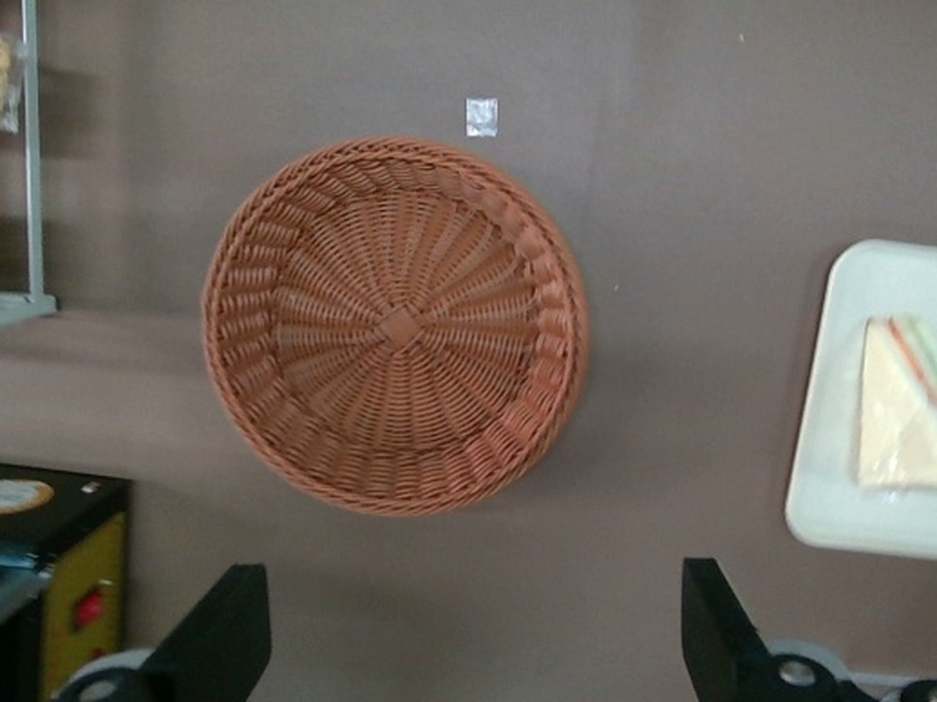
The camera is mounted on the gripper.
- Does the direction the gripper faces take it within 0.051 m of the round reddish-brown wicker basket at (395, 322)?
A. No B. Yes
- A
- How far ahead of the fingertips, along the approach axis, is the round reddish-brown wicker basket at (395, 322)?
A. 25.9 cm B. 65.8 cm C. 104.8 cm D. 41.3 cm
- D
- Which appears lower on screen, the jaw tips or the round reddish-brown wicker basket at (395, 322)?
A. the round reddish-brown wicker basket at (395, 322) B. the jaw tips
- B
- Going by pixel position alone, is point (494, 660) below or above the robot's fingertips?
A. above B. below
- B
